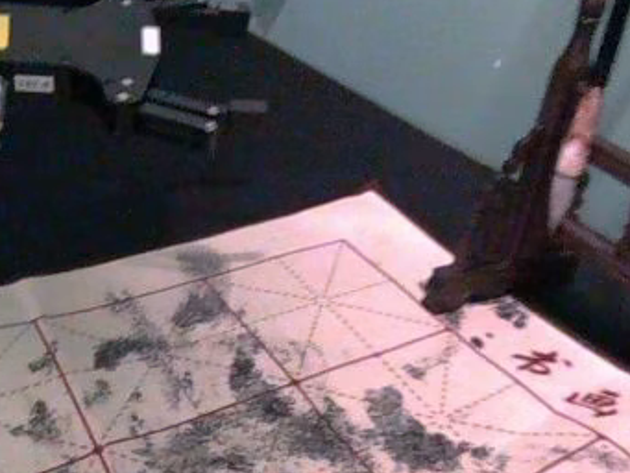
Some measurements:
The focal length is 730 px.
depth of the surface at (411, 327)

39.4 centimetres

Find the real distance, not the image one, between the surface at (34, 185) and the surface at (551, 292).

34.2 centimetres

So is the surface at (375, 379) further from the camera than 30 centimetres, would you say?

yes

Which has the larger distance to the camera, the surface at (477, 435) or the surface at (34, 185)?

the surface at (34, 185)

Of the surface at (555, 113) and the surface at (551, 292), which has the smaller depth?

the surface at (555, 113)

